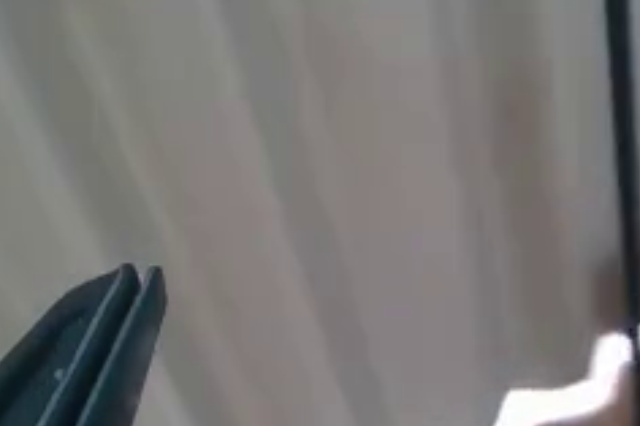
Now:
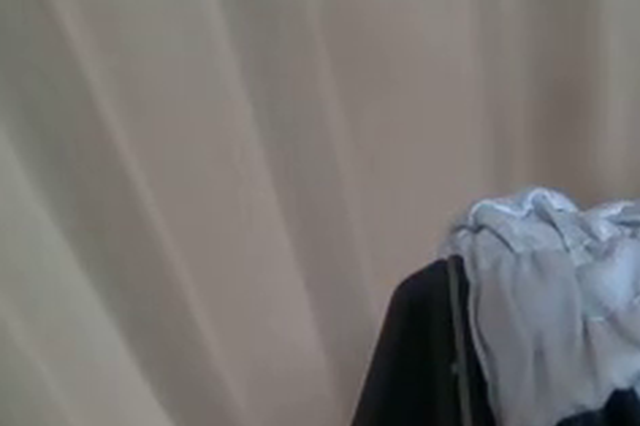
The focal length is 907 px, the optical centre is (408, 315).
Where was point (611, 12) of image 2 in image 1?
[548, 16]
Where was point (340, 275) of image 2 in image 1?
[333, 269]
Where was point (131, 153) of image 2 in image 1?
[141, 153]
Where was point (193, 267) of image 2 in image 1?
[201, 263]
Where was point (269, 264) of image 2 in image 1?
[269, 255]
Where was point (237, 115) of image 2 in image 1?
[234, 111]
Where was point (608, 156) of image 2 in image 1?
[561, 150]
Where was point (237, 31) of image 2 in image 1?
[230, 34]
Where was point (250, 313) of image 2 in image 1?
[254, 306]
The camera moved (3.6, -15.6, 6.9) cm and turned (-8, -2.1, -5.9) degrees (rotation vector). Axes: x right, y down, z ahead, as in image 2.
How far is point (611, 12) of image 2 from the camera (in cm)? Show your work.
In image 1: (548, 16)
Lens distortion: small
With the camera's turn undone = (548, 16) rotated by (8, 2.1, 5.9) degrees = (630, -115)
Disparity in y = -115 - 12 = -127 px
Pixels from centre = -115 - 315 = -430 px
Depth = (focal length · move down - pixels from centre · move ahead) / disparity = (907 · (-15.6) - (-430) · 6.9) / (-127) = (-14149.2 - (-2967)) / (-127) = -11182.2 / (-127) = 88.0 cm
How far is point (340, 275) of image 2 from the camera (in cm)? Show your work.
In image 1: (333, 269)
Lens distortion: small
With the camera's turn undone = (333, 269) rotated by (8, 2.1, 5.9) degrees = (377, 135)
Disparity in y = 135 - 275 = -140 px
Pixels from centre = 135 - 315 = -180 px
Depth = (focal length · move down - pixels from centre · move ahead) / disparity = (907 · (-15.6) - (-180) · 6.9) / (-140) = (-14149.2 - (-1242)) / (-140) = -12907.2 / (-140) = 92.2 cm
